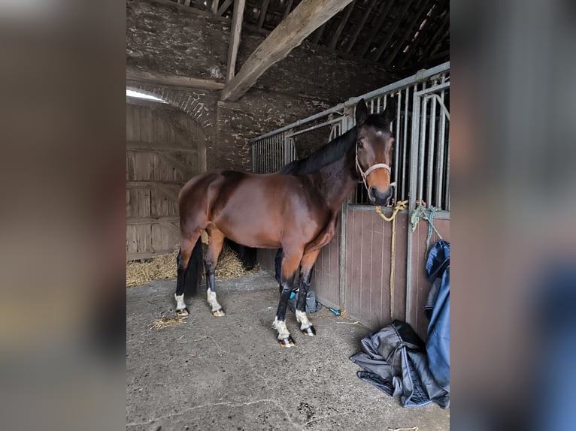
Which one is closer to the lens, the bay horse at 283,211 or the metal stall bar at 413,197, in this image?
the metal stall bar
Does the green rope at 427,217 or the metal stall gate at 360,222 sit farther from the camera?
the metal stall gate
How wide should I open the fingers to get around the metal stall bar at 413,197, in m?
0.058 m
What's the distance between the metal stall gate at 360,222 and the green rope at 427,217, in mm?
899 mm
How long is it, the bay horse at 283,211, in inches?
103.8 in
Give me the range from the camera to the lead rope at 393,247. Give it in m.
3.171 m
